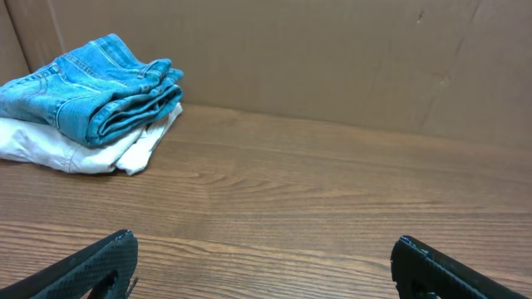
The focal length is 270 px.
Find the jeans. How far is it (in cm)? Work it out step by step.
Pixel: (98, 94)
Edges: (35, 122), (169, 59)
Size in pixels = sqrt((169 - 35)^2 + (122 - 59)^2) = 148 px
Real size ≈ 20.6 cm
Depth = focal length * real size / size in pixels = 270 * 20.6 / 148 = 37.6 cm
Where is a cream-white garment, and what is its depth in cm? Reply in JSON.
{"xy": [34, 144], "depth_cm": 34.8}
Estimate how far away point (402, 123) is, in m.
0.63
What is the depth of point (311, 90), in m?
0.59
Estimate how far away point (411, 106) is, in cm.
60.8
